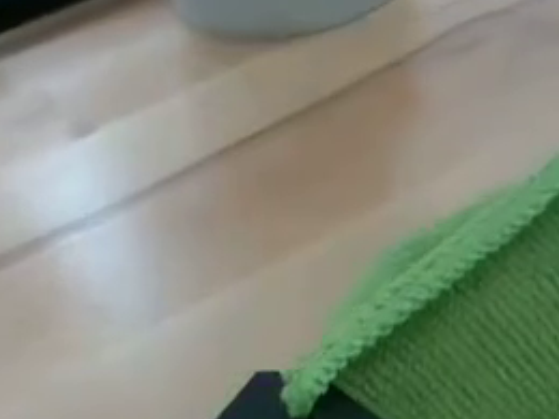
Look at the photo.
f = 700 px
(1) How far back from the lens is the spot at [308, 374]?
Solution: About 10.1 centimetres.
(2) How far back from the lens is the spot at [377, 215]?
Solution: About 18.8 centimetres.
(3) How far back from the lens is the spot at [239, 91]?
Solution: About 23.8 centimetres.
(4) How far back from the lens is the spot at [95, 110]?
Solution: About 24.1 centimetres.
